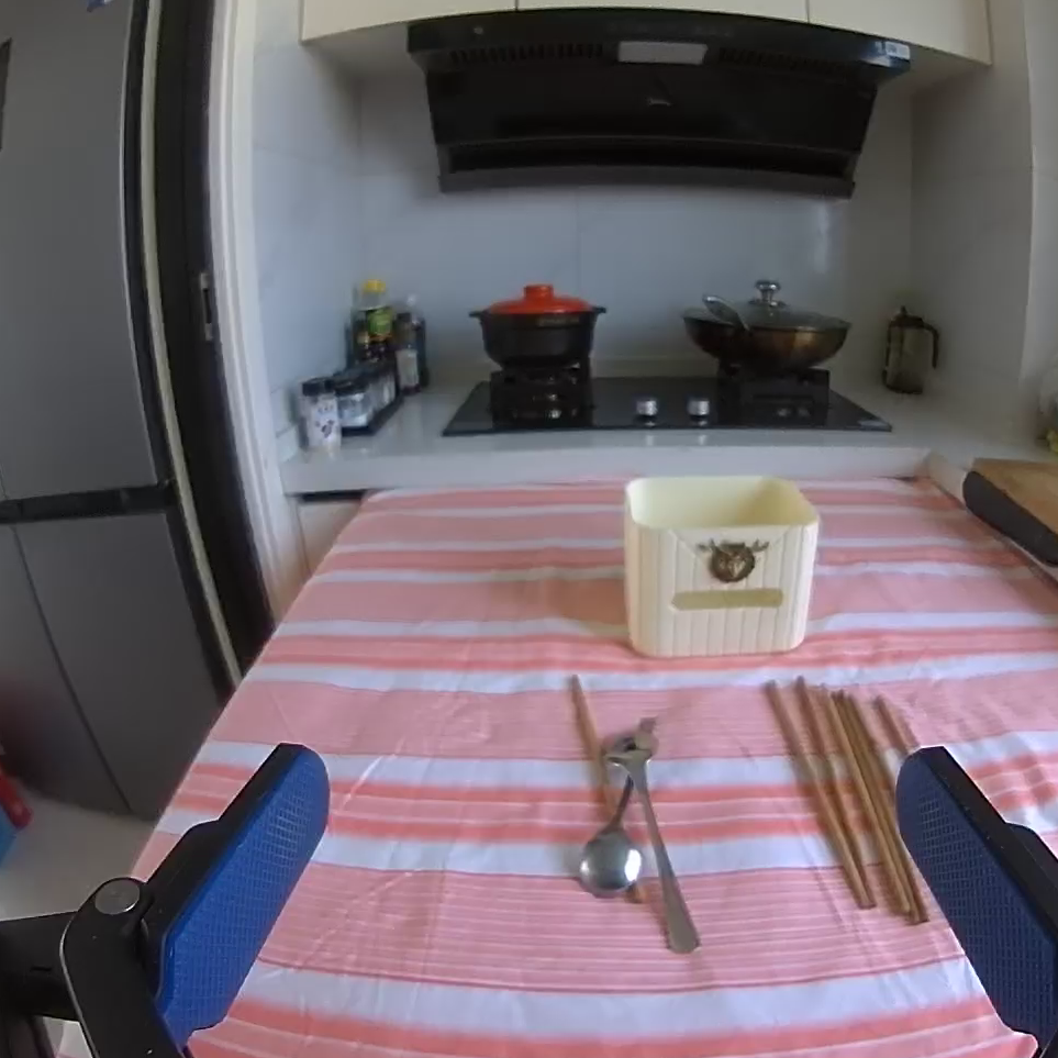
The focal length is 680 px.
For someone facing the lens head-on, which arm, right or left, could reach the wooden chopstick at column 800, row 755 without crossing their body?
left

From the camera's view, a person staring at the metal spoon at column 611, row 859 hears 'look at the wooden chopstick at column 800, row 755'. Which way do they turn, right or left?
right

If this photo were printed and then turned round through a full circle, which side would the fridge at column 67, row 571 be on, right or left?
left

